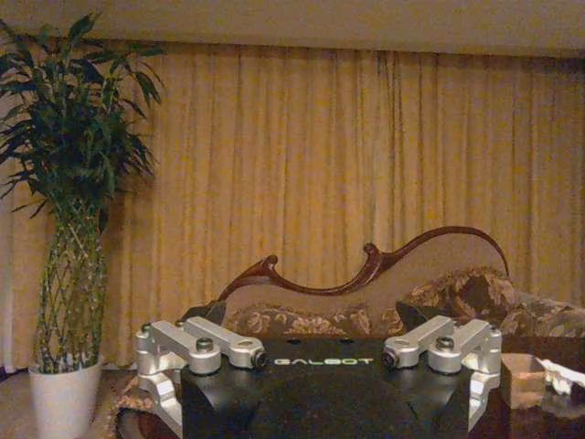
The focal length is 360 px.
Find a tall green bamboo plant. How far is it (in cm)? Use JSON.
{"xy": [66, 130], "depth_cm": 170.4}
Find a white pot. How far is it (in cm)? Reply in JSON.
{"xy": [64, 397], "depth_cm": 172.9}
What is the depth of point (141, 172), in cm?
251.1
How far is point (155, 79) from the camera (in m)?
2.54
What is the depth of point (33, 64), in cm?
181.1
